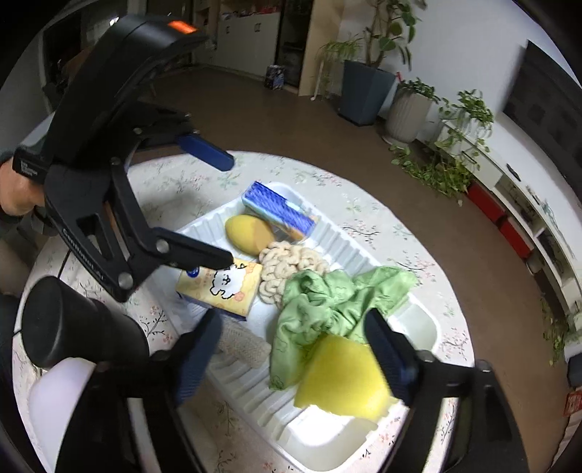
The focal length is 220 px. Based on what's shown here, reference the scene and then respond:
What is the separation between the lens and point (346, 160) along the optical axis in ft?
4.031

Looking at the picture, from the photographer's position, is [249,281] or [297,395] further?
[249,281]

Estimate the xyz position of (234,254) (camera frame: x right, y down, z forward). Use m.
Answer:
(-0.064, 0.002, 0.244)

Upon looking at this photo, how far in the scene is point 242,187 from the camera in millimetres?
308

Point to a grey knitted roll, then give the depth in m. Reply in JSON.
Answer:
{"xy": [241, 345], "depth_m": 0.174}

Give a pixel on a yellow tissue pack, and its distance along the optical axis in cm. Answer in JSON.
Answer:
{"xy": [222, 287], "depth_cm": 19.2}

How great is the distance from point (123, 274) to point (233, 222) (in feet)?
0.533

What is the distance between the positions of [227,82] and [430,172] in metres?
2.449

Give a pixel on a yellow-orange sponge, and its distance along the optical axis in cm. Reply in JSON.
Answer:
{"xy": [247, 229], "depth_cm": 22.3}

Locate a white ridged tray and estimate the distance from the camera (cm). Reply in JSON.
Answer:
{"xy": [327, 237], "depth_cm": 25.7}

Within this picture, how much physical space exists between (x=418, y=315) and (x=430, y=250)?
0.892m

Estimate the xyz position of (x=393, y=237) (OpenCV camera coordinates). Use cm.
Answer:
(14.4, -2.2, 29.1)

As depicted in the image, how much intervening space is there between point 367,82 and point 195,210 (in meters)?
1.660

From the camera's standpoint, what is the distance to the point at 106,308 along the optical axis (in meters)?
0.136

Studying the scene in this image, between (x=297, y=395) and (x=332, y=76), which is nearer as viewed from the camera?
(x=297, y=395)

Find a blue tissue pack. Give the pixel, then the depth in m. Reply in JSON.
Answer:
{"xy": [278, 211], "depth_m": 0.219}

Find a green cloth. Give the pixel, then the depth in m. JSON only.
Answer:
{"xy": [320, 306], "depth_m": 0.162}

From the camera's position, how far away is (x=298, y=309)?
168 millimetres

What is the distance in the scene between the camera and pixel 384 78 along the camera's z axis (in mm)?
1173

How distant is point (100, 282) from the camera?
7.2cm

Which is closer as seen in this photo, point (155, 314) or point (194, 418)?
point (194, 418)

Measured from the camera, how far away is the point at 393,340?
3.12 inches

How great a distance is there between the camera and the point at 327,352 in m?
0.145
